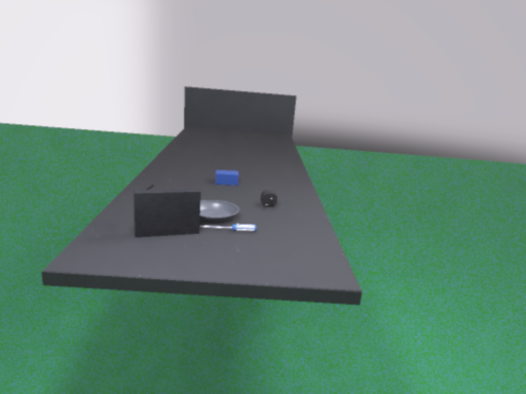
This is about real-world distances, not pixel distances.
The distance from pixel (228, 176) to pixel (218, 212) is 0.253 metres.
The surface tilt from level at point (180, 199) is 90 degrees.
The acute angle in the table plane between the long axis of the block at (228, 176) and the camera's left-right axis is 5 degrees.
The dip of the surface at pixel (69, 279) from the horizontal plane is 90 degrees.
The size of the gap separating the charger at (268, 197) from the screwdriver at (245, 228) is 0.151 metres.
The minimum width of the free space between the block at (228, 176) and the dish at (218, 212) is 0.209 metres.
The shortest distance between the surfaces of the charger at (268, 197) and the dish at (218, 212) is 0.090 metres.
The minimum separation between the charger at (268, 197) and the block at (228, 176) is 0.167 metres.
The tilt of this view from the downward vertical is 72 degrees.
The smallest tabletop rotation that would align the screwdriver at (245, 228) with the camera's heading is 83 degrees.
